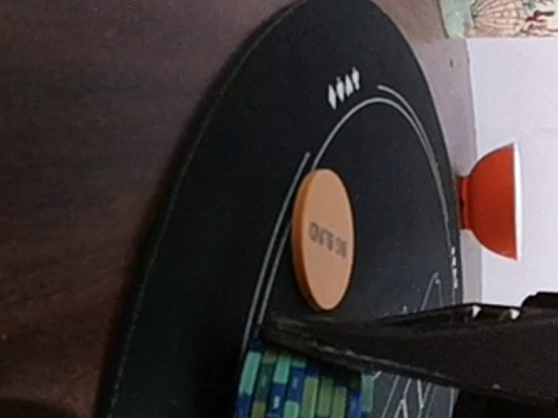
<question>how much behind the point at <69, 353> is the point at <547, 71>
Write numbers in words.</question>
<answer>Sixty centimetres.</answer>
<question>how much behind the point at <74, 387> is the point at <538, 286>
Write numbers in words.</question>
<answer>Sixty-two centimetres.</answer>
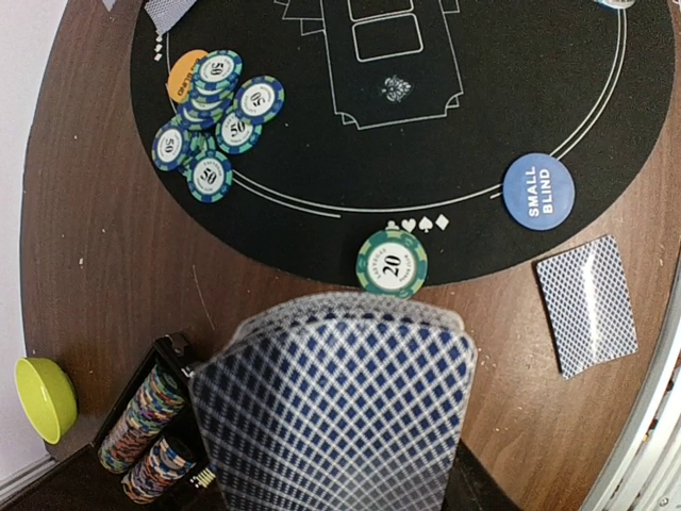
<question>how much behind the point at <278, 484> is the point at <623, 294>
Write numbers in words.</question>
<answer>Twelve centimetres.</answer>
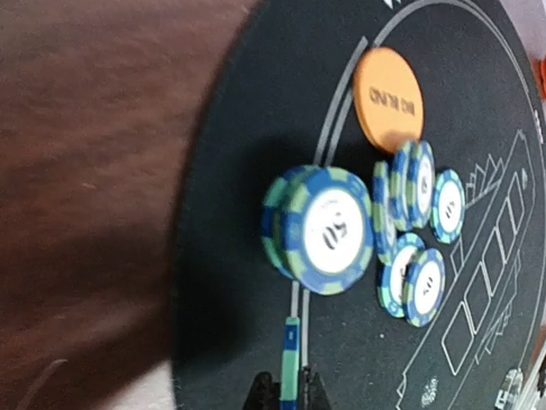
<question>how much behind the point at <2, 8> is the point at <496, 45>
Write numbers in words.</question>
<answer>Nineteen centimetres.</answer>
